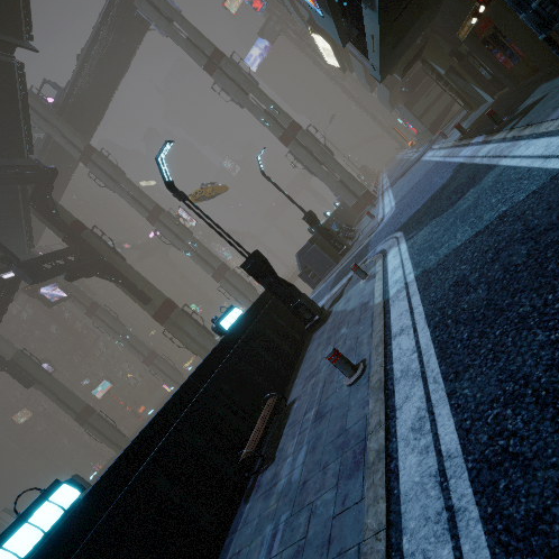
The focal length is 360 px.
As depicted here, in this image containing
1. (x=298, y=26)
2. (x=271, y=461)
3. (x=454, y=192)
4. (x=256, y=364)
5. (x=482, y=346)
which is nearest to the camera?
(x=482, y=346)

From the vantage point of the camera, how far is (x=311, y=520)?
3.90 metres

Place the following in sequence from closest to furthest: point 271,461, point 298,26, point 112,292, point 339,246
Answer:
point 271,461
point 339,246
point 298,26
point 112,292

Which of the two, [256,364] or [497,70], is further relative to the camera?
[497,70]

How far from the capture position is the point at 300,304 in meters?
10.7

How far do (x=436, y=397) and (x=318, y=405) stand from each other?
9.71 ft

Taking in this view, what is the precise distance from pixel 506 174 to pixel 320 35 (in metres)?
28.4

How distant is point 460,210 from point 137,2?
37.2m

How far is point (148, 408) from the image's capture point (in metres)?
75.2

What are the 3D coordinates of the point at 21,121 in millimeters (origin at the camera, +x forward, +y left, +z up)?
(25451, 17139, 10547)

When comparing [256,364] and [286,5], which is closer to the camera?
[256,364]

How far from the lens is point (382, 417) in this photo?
4.17 meters

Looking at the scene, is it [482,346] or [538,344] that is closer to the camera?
[538,344]

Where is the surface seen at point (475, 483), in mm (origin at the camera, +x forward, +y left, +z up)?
(2503, -1425, -1480)

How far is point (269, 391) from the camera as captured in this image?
834 centimetres

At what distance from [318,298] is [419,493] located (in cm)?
1289

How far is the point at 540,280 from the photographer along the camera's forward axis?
3.55 metres

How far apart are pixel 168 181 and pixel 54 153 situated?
39024 millimetres

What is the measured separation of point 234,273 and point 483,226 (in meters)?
33.6

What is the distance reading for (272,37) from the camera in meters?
57.5

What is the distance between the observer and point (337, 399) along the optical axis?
5.75 meters

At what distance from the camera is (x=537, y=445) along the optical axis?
231 cm

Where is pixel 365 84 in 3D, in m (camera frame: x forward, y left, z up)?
(36.60, -8.95, 20.09)
